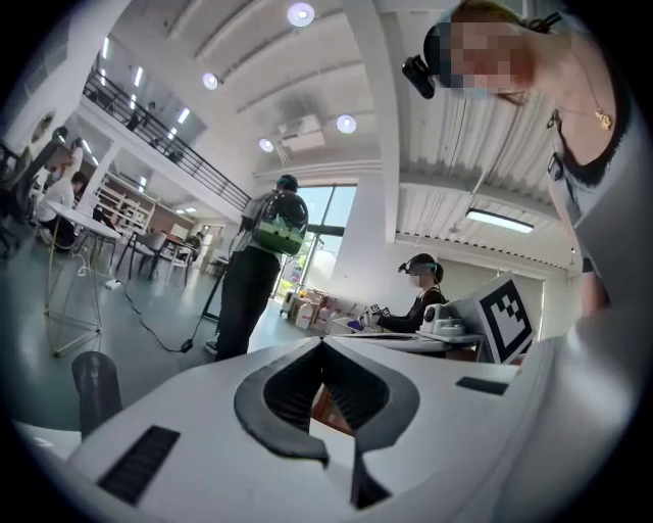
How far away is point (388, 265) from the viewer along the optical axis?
11.748 ft

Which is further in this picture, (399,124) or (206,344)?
(399,124)

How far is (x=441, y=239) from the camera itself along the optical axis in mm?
3234

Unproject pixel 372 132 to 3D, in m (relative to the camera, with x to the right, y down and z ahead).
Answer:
(1.413, -3.632, 3.617)

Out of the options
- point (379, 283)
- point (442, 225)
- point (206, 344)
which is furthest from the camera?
point (379, 283)

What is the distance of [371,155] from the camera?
13.767 feet

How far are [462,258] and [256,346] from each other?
456.2 centimetres

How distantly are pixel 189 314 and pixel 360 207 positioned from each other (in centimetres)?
447.3

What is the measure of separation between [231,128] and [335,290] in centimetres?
727.8

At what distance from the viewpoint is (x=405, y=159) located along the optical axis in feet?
5.590

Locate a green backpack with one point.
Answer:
(281, 221)

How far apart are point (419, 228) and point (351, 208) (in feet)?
6.649

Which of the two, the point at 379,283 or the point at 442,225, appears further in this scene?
the point at 379,283

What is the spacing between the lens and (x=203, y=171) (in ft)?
13.983

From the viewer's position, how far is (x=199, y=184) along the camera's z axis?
4181 millimetres

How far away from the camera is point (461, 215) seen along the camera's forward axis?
2198 millimetres

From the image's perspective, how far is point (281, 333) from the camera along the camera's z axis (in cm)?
214.8

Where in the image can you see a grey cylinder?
(95, 390)

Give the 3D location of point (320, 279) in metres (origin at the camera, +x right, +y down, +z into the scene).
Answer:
(-0.087, 0.612, 4.430)
